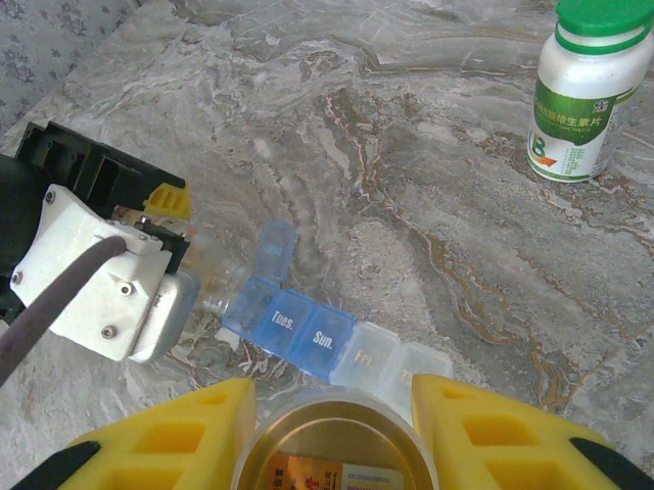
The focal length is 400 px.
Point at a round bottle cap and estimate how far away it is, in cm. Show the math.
Location: (331, 449)
Opposite edges: (251, 438), (419, 438)
Size in pixels = 419 - 251 = 168 px
Real size: about 3.1 cm
Depth = focal length * real size / size in pixels = 400 * 3.1 / 168 = 7.4 cm
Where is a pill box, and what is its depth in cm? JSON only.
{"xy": [307, 331], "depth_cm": 24.3}
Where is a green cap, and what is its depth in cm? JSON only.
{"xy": [603, 15], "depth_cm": 18.1}
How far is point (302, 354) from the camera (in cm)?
24.1
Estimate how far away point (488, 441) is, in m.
0.072
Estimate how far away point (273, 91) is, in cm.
41.3
